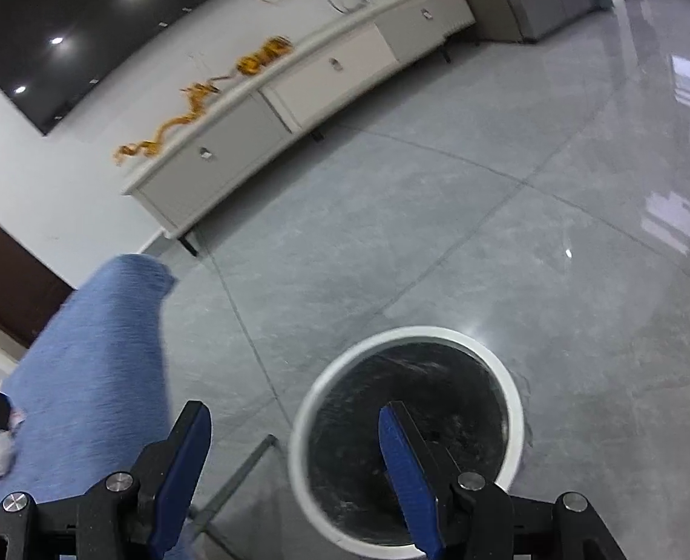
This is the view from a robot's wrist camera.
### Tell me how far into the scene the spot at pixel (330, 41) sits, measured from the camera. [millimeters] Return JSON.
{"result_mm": 1299}

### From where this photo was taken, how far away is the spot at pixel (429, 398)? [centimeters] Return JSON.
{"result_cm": 48.8}

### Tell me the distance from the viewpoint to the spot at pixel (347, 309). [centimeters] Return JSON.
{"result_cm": 87.3}

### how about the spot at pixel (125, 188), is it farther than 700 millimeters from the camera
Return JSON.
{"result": true}

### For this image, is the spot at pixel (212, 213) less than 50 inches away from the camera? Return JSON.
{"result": false}

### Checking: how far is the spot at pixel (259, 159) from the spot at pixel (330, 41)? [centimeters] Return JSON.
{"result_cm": 58.7}

